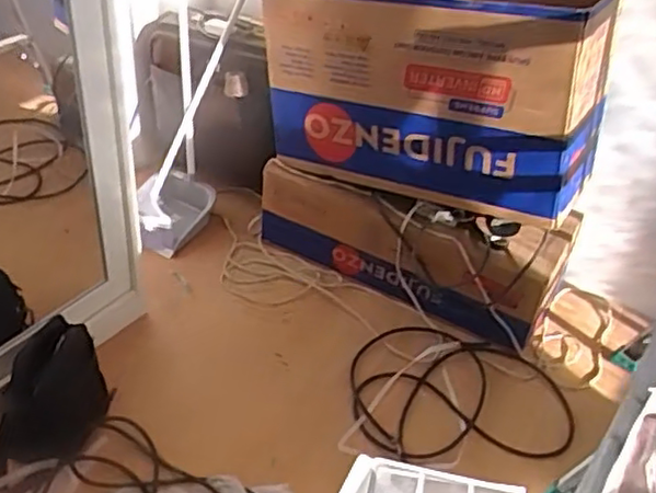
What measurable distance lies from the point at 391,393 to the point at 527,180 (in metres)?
0.59

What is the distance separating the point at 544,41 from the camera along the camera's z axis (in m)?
1.45

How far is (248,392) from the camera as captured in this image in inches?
66.19

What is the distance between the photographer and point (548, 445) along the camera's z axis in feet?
5.28

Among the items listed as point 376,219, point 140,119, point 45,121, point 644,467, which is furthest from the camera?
point 45,121

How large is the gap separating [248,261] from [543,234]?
0.80 meters

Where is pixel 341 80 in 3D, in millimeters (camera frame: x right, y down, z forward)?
(32, -409, 1735)

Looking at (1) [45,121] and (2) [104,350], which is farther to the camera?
(1) [45,121]

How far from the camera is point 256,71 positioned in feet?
6.29

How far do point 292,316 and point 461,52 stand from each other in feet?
2.56

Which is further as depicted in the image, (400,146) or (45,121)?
(45,121)

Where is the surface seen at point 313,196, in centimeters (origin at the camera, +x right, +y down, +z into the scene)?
(-4.0, -13.9, 196.4)

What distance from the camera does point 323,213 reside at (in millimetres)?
1959

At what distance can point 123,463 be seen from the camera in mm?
1426

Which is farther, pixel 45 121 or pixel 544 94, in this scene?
pixel 45 121

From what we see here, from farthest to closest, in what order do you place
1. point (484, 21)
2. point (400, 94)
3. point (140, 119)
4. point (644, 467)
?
point (140, 119) → point (400, 94) → point (484, 21) → point (644, 467)

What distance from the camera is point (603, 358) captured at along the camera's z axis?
184.6 cm

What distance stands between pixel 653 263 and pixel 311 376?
3.432 feet

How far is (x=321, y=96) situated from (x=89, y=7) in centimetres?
66.0

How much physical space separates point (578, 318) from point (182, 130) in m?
1.24

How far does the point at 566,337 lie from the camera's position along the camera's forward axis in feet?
6.22

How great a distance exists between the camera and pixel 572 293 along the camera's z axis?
2059 mm

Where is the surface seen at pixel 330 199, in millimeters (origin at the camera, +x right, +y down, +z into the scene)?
(6, -128, 1933)
